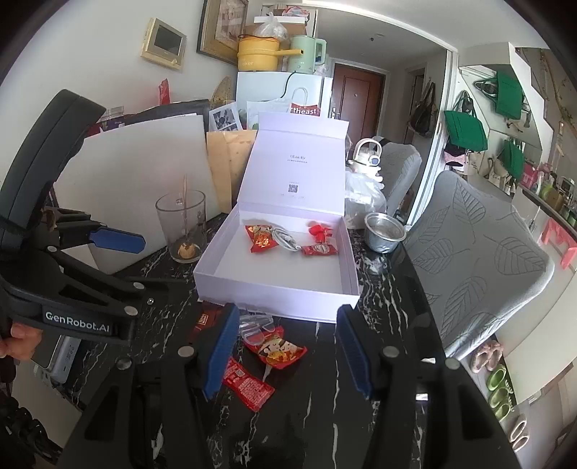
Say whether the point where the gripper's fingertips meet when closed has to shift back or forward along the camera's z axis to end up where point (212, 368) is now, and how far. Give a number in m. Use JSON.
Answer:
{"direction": "back", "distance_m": 0.056}

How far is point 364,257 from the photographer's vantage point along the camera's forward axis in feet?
1.431

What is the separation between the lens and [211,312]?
0.924ft

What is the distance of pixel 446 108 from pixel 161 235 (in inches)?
88.19

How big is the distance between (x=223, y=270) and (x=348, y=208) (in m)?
0.295

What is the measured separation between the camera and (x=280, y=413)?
0.634ft

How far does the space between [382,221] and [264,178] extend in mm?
287

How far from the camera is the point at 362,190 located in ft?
1.538

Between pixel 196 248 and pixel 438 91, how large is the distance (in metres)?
2.465

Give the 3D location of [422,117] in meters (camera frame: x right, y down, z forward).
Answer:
(1.387, -1.357, 1.651)

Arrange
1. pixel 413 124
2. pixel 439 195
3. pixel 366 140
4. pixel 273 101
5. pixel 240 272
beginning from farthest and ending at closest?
pixel 413 124 > pixel 273 101 > pixel 366 140 > pixel 439 195 > pixel 240 272

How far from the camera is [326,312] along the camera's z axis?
0.958 ft

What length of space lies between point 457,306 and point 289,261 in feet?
1.258

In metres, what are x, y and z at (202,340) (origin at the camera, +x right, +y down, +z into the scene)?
(-0.037, 0.039, 0.085)

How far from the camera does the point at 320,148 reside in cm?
49.5

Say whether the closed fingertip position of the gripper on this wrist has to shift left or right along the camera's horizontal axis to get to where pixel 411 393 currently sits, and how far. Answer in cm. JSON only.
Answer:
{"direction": "right", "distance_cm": 3.9}

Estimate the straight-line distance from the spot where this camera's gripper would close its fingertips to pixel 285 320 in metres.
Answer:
0.181

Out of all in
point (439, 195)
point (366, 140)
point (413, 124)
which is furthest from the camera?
point (413, 124)

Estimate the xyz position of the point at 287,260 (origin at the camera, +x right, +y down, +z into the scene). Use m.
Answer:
(0.001, 0.019, 0.401)

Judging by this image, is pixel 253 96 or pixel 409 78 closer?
pixel 253 96

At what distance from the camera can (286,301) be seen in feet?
0.934

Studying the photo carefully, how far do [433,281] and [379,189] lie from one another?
0.870 feet

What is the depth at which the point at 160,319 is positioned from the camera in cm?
26.9

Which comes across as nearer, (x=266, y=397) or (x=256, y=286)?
(x=266, y=397)

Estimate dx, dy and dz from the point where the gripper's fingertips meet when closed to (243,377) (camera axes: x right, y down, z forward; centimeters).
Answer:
(-5.0, 10.8, 9.0)

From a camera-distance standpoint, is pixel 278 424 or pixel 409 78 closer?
pixel 278 424

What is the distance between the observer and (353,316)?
104mm
